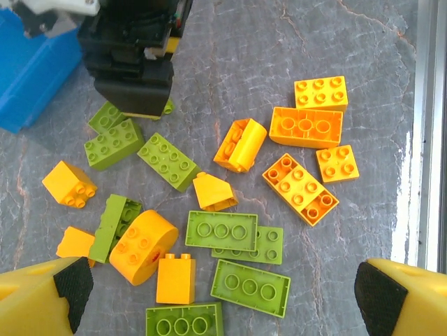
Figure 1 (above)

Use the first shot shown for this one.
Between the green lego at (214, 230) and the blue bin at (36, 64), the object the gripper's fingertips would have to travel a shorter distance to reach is the green lego.
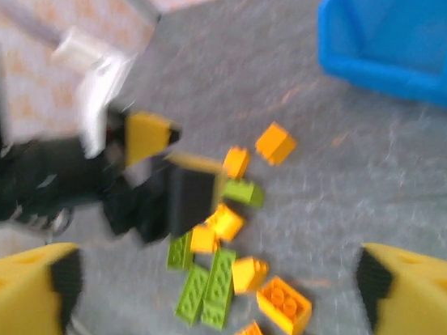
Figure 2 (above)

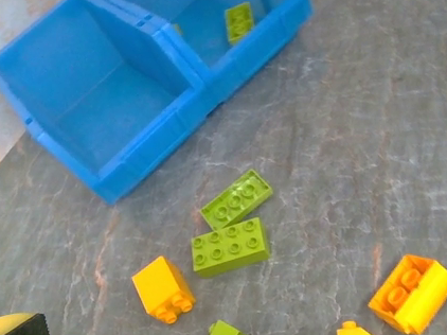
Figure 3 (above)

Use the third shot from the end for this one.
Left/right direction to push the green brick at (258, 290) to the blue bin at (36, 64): left.
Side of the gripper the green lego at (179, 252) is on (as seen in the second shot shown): left
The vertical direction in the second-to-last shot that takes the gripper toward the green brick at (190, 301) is down.
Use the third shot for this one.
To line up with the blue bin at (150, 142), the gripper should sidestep left.
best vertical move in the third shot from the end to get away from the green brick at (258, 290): up
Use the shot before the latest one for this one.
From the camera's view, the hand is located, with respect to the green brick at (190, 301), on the right.
